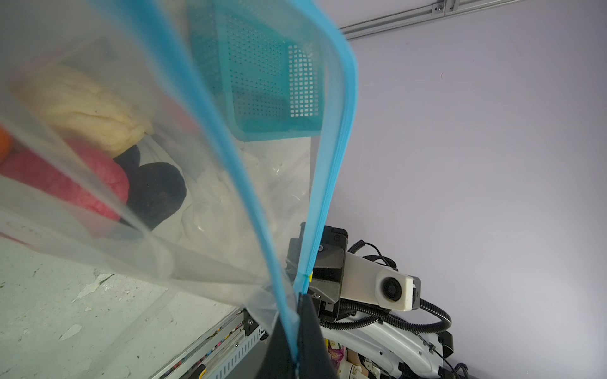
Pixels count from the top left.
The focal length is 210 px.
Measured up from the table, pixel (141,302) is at 0.0 centimeters.
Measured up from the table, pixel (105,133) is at 8.8 centimeters.
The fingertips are 28.9 centimeters off the table.
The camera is 32.9 centimeters above the table.
